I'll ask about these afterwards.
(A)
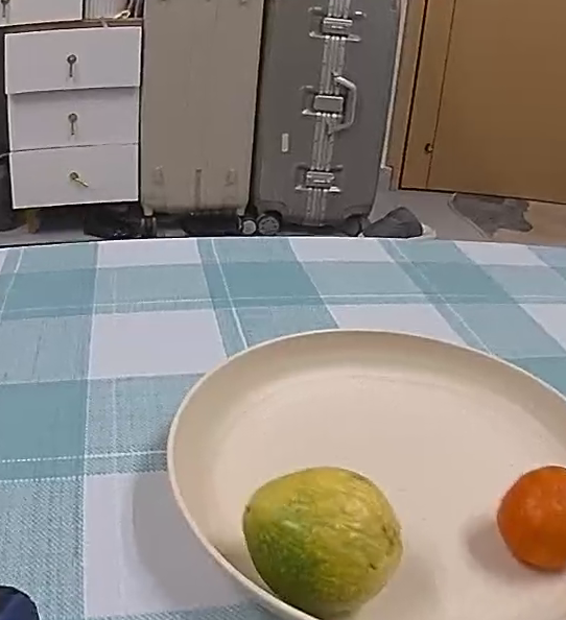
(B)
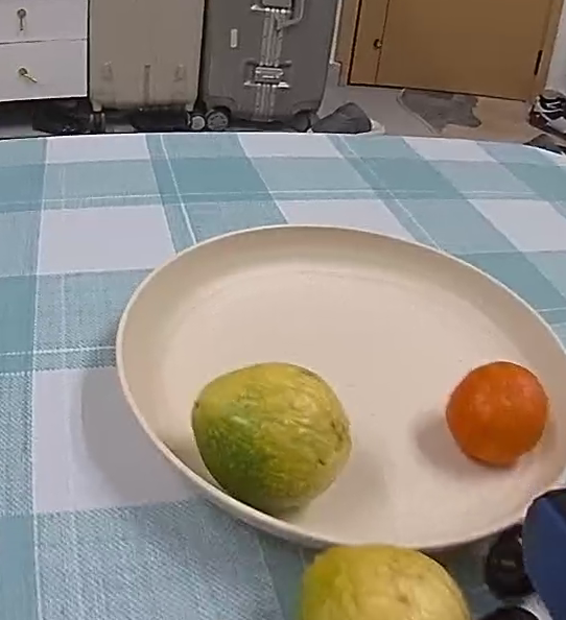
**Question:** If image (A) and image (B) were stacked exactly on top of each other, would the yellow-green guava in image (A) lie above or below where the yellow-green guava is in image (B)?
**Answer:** Below.

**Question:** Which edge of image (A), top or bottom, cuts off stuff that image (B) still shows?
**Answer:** Bottom.

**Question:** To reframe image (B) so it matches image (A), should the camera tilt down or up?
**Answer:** Up.

